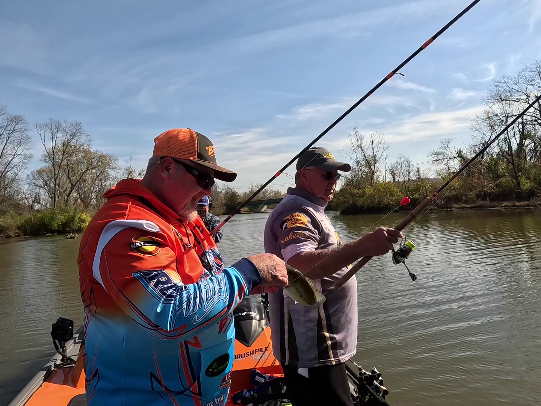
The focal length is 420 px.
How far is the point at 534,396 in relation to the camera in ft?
17.8

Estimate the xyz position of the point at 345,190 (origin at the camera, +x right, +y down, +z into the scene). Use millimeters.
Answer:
(8491, -1434, 47792)

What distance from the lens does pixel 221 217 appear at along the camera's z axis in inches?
2329

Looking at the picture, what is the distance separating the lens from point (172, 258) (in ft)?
5.06

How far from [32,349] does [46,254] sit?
57.6ft

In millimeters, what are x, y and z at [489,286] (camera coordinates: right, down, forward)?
(5310, 2021, 10201)

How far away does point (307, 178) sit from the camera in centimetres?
293

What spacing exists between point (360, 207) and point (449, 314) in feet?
124

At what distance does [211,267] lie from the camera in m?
1.93

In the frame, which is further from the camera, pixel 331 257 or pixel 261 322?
pixel 261 322

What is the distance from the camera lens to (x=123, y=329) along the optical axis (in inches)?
59.2

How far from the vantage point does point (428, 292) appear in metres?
10.2

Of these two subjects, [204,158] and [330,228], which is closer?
[204,158]

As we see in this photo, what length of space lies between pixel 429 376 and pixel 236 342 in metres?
3.17

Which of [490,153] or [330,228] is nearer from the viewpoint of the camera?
[330,228]

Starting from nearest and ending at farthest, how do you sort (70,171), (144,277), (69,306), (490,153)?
(144,277)
(69,306)
(490,153)
(70,171)

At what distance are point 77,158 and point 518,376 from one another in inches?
2153

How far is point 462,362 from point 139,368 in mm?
6258

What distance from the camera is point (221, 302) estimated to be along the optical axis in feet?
5.02

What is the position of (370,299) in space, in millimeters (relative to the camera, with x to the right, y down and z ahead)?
(2450, 2344, 10232)

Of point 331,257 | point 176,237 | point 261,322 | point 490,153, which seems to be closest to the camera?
point 176,237

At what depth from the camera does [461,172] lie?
411cm

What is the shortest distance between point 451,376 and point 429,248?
10.9 metres
